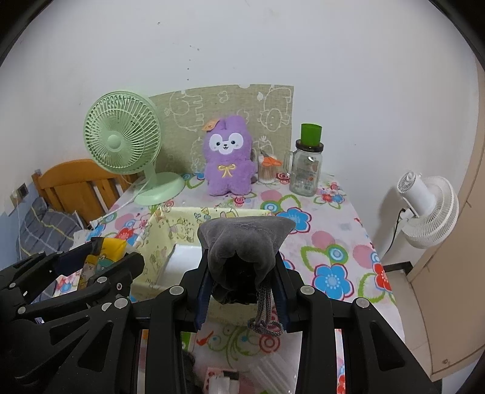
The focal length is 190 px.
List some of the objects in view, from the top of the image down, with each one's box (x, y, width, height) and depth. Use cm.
green electric fan: [84, 91, 101, 114]; 31.8 cm
purple plush toy: [203, 115, 54, 80]; 46.5 cm
glass mason jar: [284, 139, 39, 58]; 43.5 cm
orange scissors: [260, 149, 23, 18]; 48.4 cm
yellow storage box: [131, 206, 139, 95]; 32.2 cm

